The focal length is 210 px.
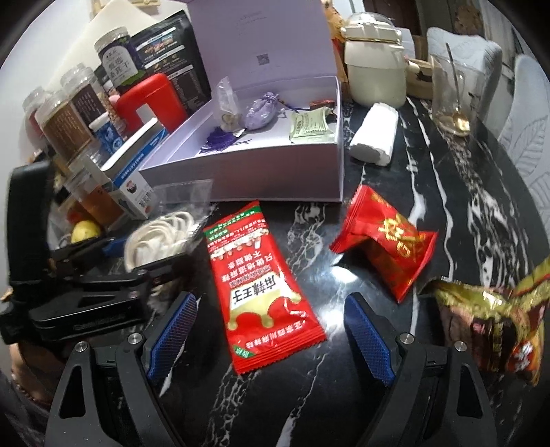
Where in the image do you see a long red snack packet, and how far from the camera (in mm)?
(260,275), 144 mm

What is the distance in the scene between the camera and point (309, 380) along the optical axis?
0.104 m

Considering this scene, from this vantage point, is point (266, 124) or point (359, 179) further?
point (266, 124)

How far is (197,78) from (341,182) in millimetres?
353

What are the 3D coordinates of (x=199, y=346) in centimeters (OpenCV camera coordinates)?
(-5.2, 8.1, 13.3)

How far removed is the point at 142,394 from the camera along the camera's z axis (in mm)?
43

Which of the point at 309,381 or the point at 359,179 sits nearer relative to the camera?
the point at 309,381

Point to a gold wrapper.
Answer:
[491,316]

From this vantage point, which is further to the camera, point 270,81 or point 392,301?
point 270,81

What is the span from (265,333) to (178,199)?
0.460ft

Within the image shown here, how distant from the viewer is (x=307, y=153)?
145 mm

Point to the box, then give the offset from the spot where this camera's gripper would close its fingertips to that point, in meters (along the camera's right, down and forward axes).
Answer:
(275, 171), offset (0.003, -0.088, 0.038)

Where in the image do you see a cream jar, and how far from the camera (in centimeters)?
[375, 69], 19.8 centimeters

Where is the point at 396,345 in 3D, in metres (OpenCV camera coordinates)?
(0.051, 0.045, 0.066)

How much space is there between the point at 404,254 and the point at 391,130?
0.173m

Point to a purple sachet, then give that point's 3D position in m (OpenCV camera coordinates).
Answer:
[259, 108], at (-0.017, -0.186, 0.274)

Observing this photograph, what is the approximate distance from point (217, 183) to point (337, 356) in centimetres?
17.7

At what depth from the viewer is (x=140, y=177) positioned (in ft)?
0.740

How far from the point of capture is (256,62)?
259 mm

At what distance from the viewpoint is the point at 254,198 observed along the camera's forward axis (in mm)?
201

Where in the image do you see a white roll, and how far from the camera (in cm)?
(375, 133), 19.0 cm

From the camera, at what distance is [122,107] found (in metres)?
0.218

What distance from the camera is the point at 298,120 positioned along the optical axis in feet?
0.841
